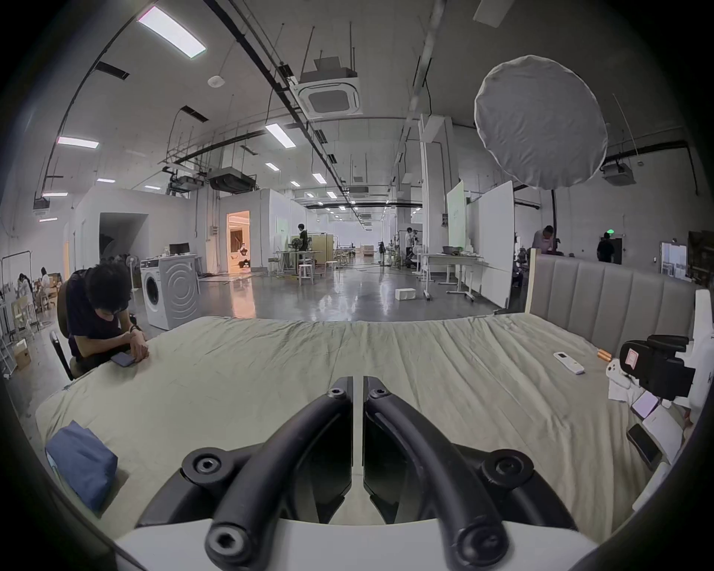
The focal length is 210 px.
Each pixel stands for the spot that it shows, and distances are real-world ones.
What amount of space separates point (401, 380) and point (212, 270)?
7.623 m

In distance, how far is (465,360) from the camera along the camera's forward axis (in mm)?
614

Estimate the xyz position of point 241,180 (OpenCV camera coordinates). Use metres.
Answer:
(-3.736, -3.437, 5.662)

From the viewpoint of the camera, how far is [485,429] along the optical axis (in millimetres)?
324

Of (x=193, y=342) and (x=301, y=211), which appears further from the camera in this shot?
(x=301, y=211)

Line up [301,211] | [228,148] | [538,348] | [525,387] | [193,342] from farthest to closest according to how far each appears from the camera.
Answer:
[301,211] > [228,148] > [193,342] > [538,348] > [525,387]

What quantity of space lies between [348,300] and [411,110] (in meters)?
4.572

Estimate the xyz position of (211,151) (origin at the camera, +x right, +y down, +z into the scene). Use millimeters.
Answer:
(-4929, -4544, 5065)

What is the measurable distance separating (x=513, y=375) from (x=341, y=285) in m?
4.173

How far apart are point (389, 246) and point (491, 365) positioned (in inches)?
271.64

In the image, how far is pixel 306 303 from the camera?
329.6 centimetres

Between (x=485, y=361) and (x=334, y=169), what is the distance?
339.95 inches

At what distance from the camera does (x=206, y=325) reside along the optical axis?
35.39 inches

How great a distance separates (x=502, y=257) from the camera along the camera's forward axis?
248.6 centimetres

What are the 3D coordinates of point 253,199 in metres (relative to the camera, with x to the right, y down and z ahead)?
(-3.591, -2.991, 6.359)

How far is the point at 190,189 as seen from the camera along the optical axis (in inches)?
210.38

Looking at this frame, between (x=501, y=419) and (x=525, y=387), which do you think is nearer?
(x=501, y=419)

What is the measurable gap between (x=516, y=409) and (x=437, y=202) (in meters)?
6.032

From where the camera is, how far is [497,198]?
248.4 cm

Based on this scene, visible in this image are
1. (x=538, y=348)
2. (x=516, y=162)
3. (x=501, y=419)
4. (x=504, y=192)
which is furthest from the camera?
(x=504, y=192)

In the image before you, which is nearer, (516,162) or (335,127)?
(516,162)

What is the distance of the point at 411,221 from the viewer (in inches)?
278.49

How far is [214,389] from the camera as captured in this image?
0.443 meters
